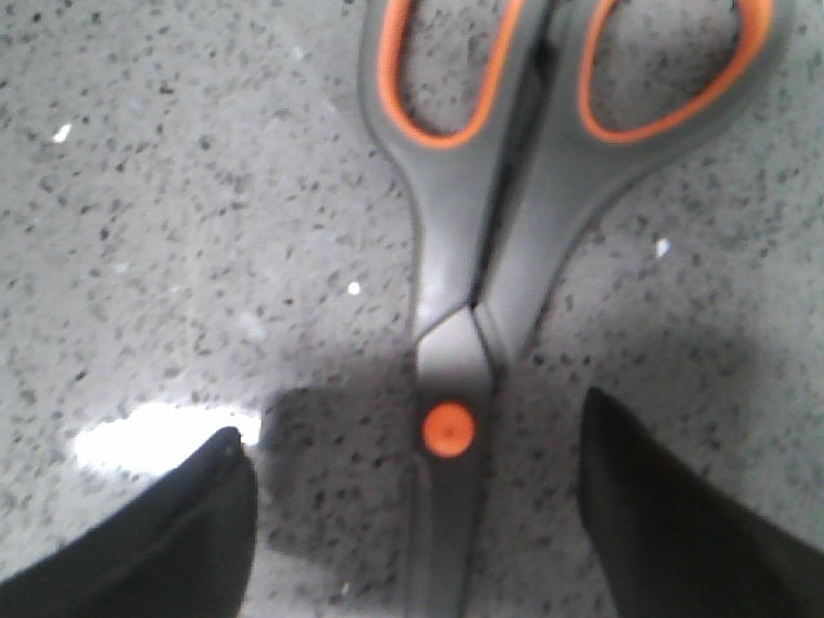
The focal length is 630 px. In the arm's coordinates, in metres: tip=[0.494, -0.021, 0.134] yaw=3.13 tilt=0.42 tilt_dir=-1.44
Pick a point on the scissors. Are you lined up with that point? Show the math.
Scissors: pixel (477, 312)
Where the gripper would land: (426, 458)
Offset right in the image ≈ 0.011 m
Offset up in the image ≈ 0.028 m
Image right, in the arm's axes = (cos(yaw), sin(yaw)) = (cos(3.13), sin(3.13)) = (-1.000, 0.012)
Image up, in the arm's axes = (-sin(yaw), cos(yaw)) = (-0.012, -1.000)
Move = offset right · image right + offset up · image up = 0.011 · (-1.000, 0.012) + 0.028 · (-0.012, -1.000) = (-0.011, -0.028) m
Target = tip + move = (0.494, -0.021) + (-0.011, -0.028) = (0.483, -0.049) m
Distance to move = √((-0.011)² + (-0.028)²) = 0.030 m
Lined up (within 0.02 m)? 0.030 ≥ 0.02, so no
